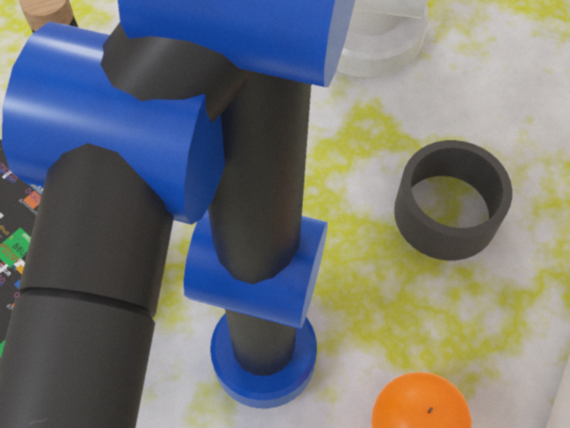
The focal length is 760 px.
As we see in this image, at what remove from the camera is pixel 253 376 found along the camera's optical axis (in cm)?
56.9

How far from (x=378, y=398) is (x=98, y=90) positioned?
0.37m

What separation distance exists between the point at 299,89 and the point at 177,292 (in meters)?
0.38

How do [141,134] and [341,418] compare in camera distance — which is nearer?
[141,134]

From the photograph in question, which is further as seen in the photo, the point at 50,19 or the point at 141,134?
the point at 50,19

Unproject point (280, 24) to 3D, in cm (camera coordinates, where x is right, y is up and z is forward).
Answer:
(-0.1, 5.7, 22.9)

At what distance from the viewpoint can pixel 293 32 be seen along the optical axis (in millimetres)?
230

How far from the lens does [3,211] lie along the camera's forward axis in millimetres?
609

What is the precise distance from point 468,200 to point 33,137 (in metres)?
0.48

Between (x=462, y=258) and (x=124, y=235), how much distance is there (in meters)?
0.45

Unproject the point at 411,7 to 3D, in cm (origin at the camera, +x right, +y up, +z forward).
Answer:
(11.1, 18.0, 66.3)

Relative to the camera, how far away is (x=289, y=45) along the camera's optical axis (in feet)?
0.77

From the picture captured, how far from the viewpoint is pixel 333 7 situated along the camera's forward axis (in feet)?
0.73

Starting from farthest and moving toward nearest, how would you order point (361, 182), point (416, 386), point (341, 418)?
point (361, 182) > point (341, 418) > point (416, 386)

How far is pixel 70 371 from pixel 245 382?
1.117 ft

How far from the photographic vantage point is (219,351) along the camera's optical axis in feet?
1.90

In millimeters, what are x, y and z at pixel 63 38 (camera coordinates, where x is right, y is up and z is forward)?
(-79, 62, 270)

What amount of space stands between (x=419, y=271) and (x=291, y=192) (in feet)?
1.08

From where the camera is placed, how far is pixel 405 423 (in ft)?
1.73

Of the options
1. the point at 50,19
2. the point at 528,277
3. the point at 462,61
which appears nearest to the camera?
the point at 50,19

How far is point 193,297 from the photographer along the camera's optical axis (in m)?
0.43

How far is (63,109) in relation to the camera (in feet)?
0.85

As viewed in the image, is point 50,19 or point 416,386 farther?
point 416,386
